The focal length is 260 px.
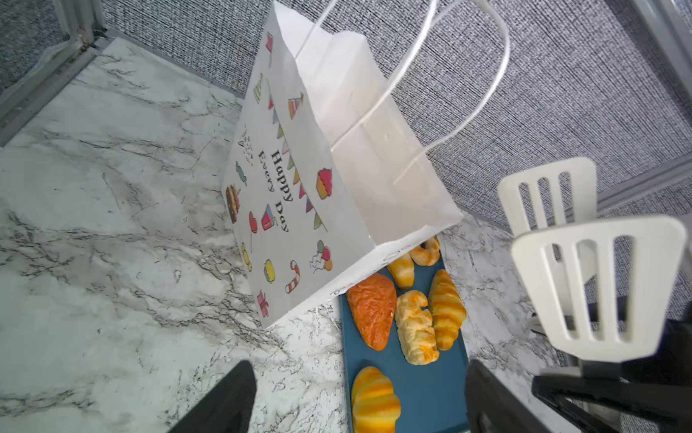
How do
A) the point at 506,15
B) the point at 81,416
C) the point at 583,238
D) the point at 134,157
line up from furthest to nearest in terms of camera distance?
the point at 506,15
the point at 134,157
the point at 81,416
the point at 583,238

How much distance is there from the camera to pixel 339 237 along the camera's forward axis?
0.619 ft

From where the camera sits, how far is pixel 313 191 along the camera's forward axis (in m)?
0.206

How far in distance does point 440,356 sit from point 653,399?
379 mm

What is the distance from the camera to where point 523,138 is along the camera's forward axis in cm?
60.6

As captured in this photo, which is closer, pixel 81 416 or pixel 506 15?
pixel 81 416

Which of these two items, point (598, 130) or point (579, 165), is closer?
point (579, 165)

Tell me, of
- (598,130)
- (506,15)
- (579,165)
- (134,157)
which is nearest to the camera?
(579,165)

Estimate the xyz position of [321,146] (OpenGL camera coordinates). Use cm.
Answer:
(-1.7, 4.6, -18.8)

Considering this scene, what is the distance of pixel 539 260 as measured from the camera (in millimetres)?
119

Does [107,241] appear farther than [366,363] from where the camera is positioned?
No

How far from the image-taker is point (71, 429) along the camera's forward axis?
0.802 ft

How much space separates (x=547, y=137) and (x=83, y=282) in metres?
0.860

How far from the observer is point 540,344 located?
0.643 metres

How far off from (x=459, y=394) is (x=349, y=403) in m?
0.230

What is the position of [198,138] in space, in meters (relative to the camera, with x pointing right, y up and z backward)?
(-0.240, 0.118, -0.441)

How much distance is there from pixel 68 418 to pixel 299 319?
9.28 inches

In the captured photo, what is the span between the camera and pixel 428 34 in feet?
1.503

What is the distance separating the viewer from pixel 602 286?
11.3cm

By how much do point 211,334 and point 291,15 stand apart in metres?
0.334

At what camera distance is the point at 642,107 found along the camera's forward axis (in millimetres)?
523

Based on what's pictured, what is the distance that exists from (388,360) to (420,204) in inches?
11.01

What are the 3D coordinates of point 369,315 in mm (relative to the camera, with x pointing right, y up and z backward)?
(38, -144, -397)
